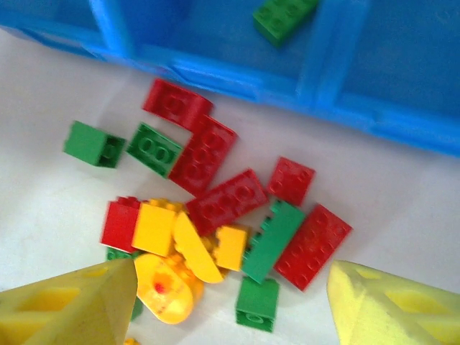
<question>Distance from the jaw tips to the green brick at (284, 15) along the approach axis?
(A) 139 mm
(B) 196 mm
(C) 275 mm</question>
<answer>B</answer>
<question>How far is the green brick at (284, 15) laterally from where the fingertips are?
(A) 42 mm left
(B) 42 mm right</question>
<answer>B</answer>
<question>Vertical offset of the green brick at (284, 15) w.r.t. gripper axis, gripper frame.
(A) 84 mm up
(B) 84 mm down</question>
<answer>A</answer>
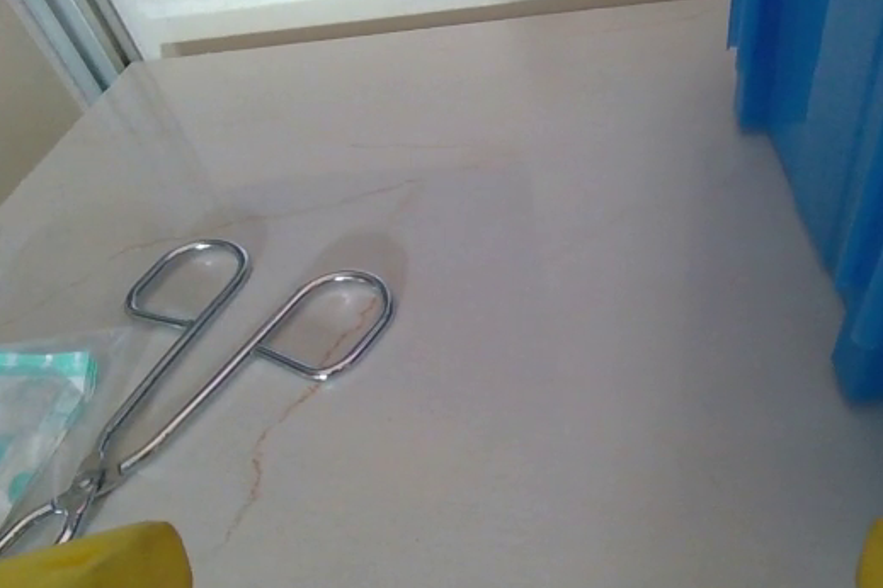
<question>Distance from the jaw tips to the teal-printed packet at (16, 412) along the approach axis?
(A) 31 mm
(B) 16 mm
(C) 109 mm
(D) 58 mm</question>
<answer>C</answer>
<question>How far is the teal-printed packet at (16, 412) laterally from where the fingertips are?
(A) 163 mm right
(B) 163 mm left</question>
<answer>B</answer>
